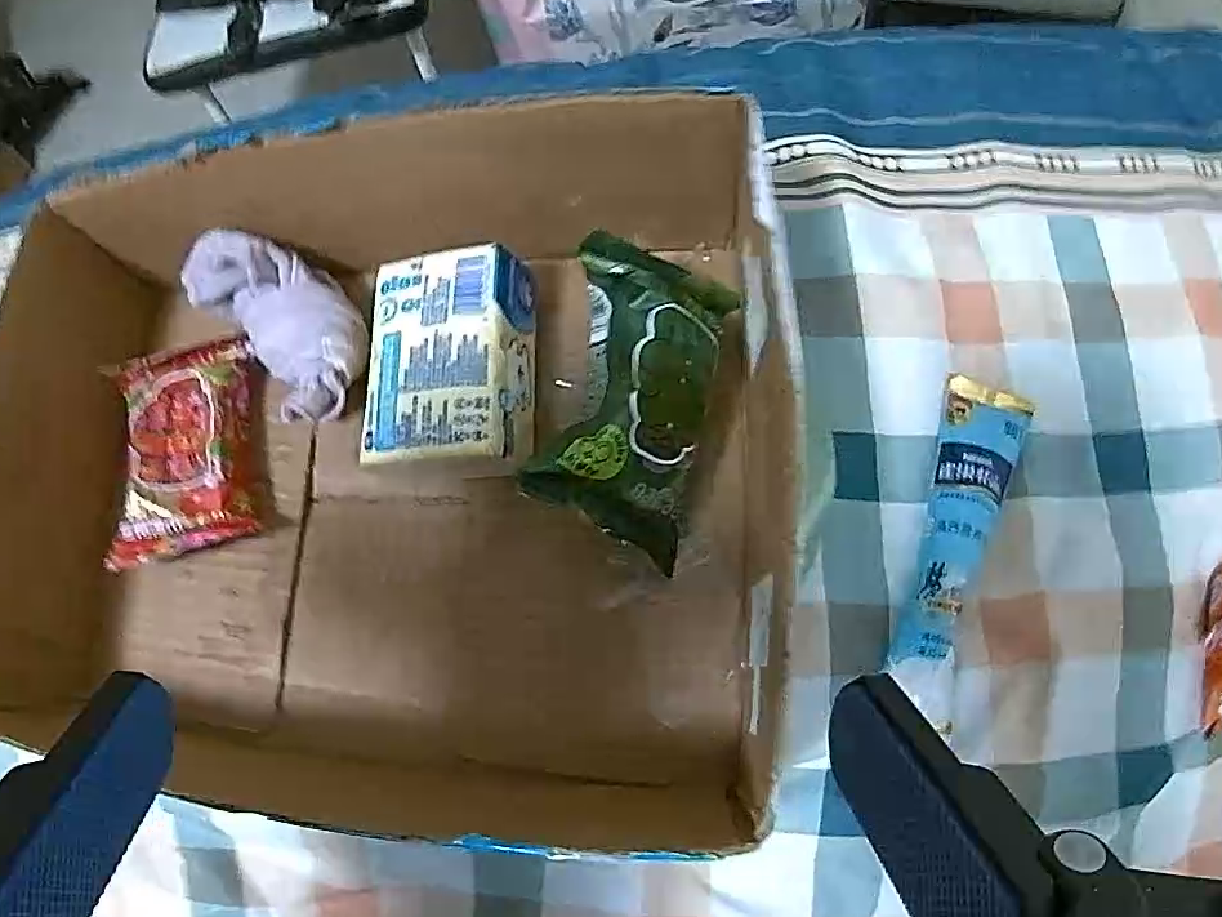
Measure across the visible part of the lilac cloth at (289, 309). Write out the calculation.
Physical size ≈ 4.7 cm
Opposite edges: (249, 341), (328, 279)
Size in the image = √((328 - 249)² + (341 - 279)²) = 100 px
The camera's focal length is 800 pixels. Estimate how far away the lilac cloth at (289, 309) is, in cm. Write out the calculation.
Depth = focal length × physical size / size in the image = 800 × 4.7 / 100 = 37.6 cm
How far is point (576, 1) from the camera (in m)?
0.90
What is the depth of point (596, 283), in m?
0.31
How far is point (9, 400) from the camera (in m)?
0.33
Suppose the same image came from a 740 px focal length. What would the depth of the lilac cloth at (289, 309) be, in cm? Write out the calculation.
Depth = focal length × physical size / size in the image = 740 × 4.7 / 100 = 34.8 cm
